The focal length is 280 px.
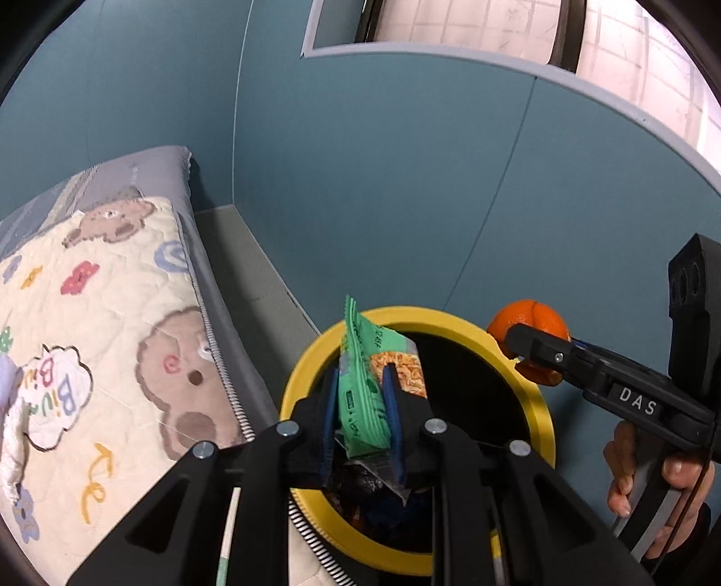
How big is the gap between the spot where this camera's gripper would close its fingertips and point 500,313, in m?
0.105

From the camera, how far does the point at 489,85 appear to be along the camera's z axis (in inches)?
10.19

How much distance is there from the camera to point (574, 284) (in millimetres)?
273

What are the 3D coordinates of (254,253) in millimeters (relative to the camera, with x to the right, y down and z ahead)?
(-497, -248, 1216)

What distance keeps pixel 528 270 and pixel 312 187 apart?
23.54 inches

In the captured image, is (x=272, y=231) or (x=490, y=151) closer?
(x=490, y=151)

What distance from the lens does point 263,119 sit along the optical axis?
34.14 inches

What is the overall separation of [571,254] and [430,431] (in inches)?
12.72

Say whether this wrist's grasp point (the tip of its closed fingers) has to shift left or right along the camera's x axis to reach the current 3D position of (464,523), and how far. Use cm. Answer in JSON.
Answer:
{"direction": "right", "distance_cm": 2.2}

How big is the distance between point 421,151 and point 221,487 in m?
0.482

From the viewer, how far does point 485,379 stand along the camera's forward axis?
0.305 metres

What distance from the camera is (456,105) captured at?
1.033 feet

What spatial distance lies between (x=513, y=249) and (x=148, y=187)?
0.904 m

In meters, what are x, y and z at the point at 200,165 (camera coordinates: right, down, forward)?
(-0.906, -0.798, 1.226)

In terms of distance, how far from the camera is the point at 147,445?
0.164 meters

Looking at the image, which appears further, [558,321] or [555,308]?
[555,308]

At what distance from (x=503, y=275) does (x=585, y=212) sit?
0.155 metres

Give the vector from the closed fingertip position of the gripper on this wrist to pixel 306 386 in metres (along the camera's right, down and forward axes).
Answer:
(-0.045, 0.031, 0.089)

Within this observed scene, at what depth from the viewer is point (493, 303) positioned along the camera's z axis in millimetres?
388

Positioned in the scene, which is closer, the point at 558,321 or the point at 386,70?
the point at 558,321

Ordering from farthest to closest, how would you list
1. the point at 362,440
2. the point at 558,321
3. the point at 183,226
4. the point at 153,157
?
the point at 153,157
the point at 183,226
the point at 558,321
the point at 362,440

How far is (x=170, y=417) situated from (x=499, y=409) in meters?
0.354

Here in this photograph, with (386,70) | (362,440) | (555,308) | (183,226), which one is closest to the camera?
(362,440)

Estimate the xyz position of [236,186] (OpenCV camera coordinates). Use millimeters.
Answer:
(-714, -690, 1380)

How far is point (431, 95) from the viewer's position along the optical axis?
34.0 centimetres

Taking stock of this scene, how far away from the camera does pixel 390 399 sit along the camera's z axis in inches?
3.60

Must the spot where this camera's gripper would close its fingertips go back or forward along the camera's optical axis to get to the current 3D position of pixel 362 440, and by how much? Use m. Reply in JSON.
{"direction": "back", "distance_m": 0.052}
